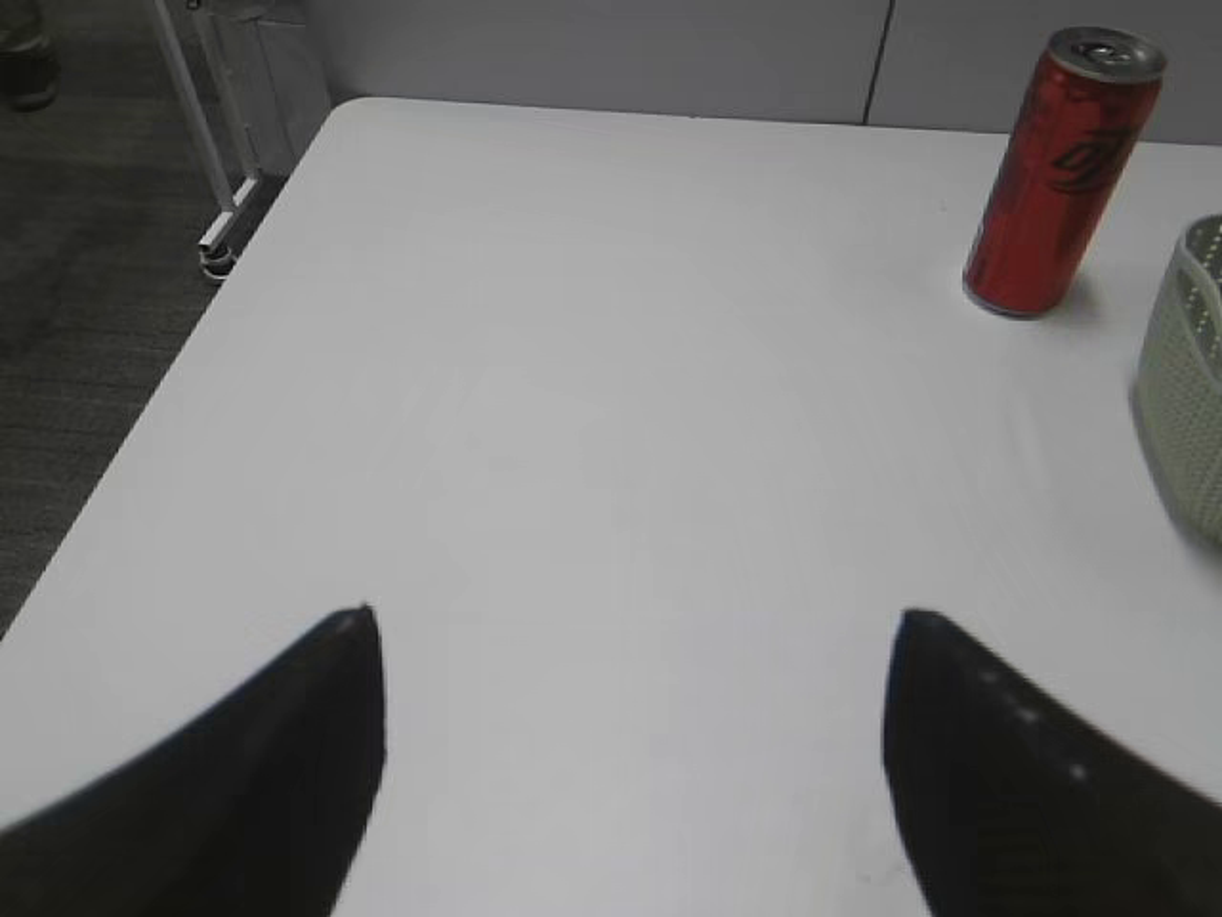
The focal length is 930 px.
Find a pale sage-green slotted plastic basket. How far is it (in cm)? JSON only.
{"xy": [1186, 383], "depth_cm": 41.5}
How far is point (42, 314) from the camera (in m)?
1.579
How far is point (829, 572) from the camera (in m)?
0.418
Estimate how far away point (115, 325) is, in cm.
156.0
